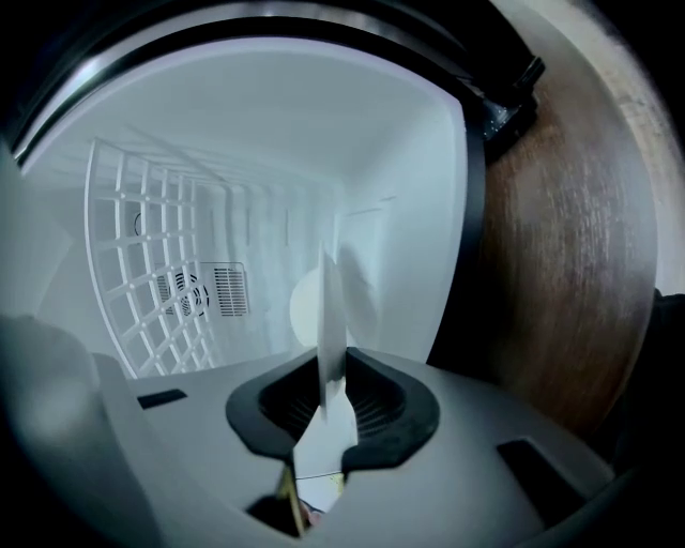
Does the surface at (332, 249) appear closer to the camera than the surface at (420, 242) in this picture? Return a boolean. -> false
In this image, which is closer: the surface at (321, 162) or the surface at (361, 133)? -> the surface at (361, 133)
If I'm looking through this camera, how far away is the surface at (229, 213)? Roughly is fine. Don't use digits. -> twenty-one centimetres
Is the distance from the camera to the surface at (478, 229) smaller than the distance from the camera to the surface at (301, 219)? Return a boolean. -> true
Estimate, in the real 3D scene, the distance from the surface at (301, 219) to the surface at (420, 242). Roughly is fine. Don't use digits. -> twenty centimetres
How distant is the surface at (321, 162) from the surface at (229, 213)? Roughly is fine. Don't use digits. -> seventeen centimetres
